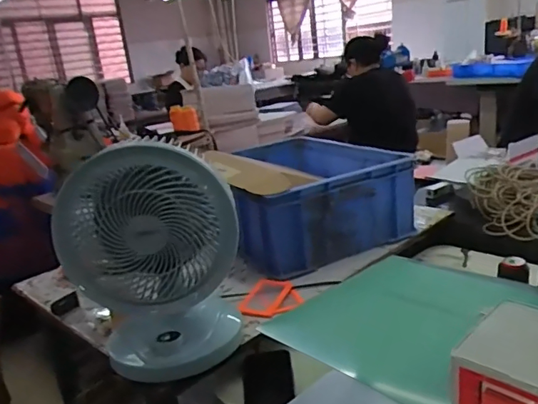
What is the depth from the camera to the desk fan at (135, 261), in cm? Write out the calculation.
Edge pixels: (146, 138), (146, 382)
Actual size parallel to the image plane ≈ 33.6 cm
Apparent size = 382 - 138 = 244 px
Focal length ≈ 500 px
Distance = focal length × actual size / apparent size = 500 × 33.6 / 244 = 68.9 cm
